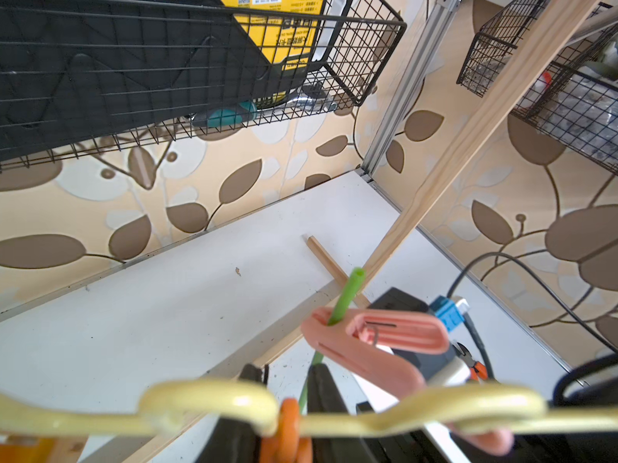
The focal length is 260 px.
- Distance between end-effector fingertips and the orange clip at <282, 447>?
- 0.028 m
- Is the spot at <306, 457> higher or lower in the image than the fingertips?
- lower
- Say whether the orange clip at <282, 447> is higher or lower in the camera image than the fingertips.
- lower
